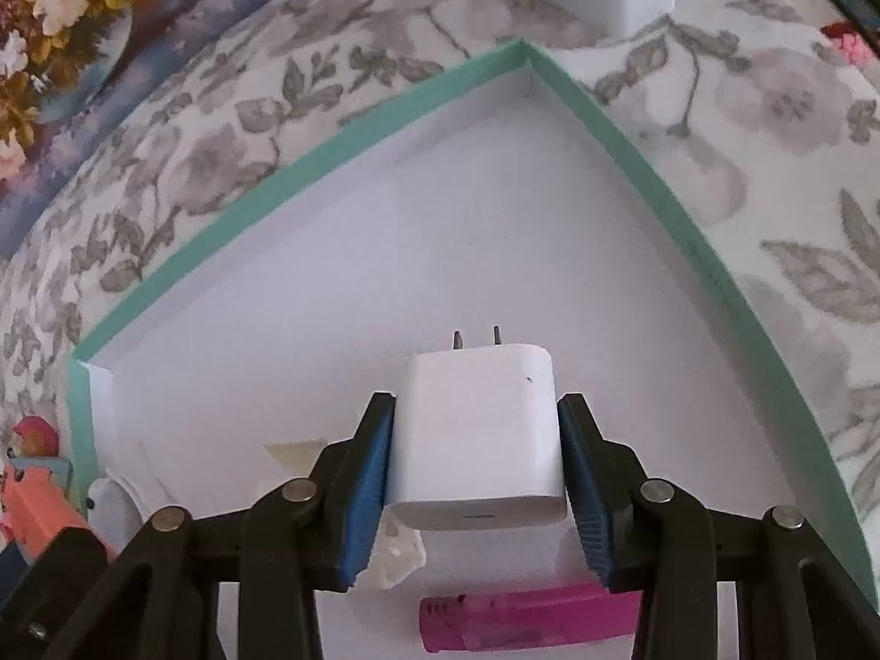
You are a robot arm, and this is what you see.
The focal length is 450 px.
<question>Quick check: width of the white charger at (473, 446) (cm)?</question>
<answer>about 3.9 centimetres</answer>
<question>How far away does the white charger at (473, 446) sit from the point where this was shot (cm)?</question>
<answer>about 9.9 centimetres</answer>
